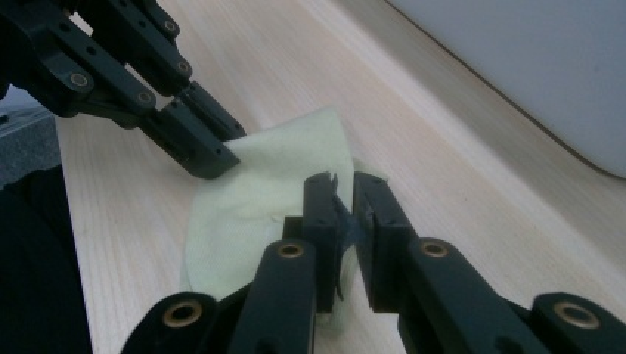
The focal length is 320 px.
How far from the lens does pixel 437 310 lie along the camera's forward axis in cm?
5.3

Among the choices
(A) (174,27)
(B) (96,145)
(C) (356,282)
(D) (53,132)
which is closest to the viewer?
(C) (356,282)

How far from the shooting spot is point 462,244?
14.4 cm

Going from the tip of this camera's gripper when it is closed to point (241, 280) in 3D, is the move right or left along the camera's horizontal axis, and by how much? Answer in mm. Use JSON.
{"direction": "left", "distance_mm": 35}

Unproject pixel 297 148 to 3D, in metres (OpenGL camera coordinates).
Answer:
(-0.007, 0.014, -0.153)

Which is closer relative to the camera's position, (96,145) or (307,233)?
(307,233)

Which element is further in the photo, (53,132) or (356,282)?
(53,132)

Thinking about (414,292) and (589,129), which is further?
(589,129)

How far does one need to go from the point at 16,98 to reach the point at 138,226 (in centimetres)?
145.9

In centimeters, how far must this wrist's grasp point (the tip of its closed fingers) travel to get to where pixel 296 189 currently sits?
3.9

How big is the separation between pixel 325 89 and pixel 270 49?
5.6cm

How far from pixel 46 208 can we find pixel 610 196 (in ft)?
1.301

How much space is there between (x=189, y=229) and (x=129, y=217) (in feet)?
0.119

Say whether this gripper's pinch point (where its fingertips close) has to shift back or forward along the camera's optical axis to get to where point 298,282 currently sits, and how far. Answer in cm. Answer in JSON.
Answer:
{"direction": "back", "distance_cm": 5.4}

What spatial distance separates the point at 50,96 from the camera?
11.5 centimetres

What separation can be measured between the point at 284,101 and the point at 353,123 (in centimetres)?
4.6

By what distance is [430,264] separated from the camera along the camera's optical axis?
6.2 centimetres

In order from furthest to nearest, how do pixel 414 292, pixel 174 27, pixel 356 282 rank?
pixel 174 27 → pixel 356 282 → pixel 414 292

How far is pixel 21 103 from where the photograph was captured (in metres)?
1.159

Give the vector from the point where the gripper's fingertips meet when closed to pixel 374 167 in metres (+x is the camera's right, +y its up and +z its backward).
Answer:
(0.023, 0.011, -0.055)

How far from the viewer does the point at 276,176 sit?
0.501 feet

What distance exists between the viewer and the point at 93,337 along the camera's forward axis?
5.36 inches

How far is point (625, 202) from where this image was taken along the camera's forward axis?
14.8cm

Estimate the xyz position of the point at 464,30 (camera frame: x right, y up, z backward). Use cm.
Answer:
(8.6, 8.3, -18.0)

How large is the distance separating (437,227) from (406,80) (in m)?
0.097

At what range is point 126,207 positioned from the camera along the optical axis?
0.553ft

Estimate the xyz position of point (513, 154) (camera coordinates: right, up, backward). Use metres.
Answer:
(0.104, 0.012, -0.166)
